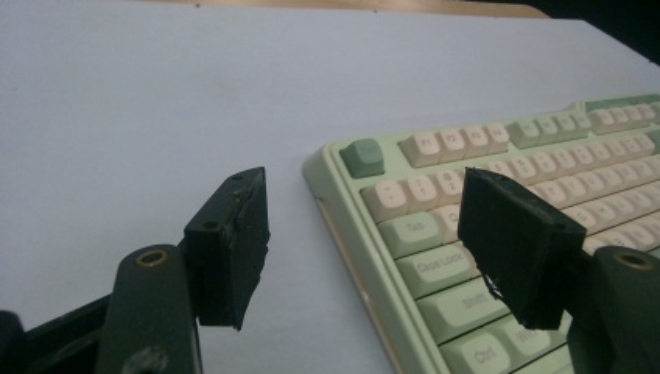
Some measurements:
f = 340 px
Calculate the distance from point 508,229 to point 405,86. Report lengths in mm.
I get 242 millimetres.

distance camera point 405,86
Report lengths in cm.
The depth is 30 centimetres.

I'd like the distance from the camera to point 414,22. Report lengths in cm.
40 centimetres from the camera.

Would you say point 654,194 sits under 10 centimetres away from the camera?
no

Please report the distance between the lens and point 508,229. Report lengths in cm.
Its depth is about 8 centimetres.

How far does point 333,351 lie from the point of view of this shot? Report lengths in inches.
Estimated at 6 inches.

